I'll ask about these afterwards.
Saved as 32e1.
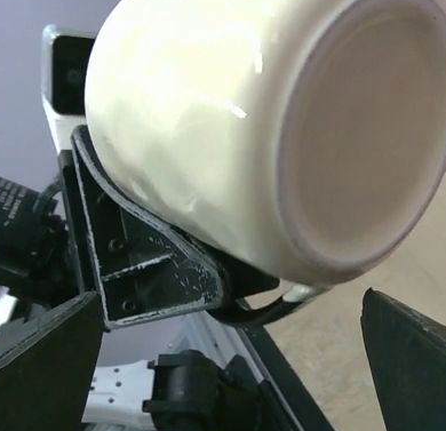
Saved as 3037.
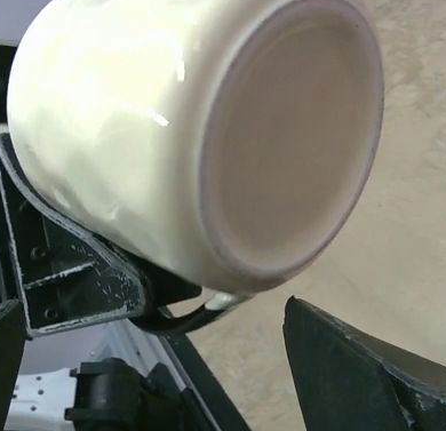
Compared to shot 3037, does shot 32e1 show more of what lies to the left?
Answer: yes
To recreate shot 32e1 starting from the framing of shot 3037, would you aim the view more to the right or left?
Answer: left
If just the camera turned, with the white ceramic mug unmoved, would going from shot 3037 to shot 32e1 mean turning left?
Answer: yes
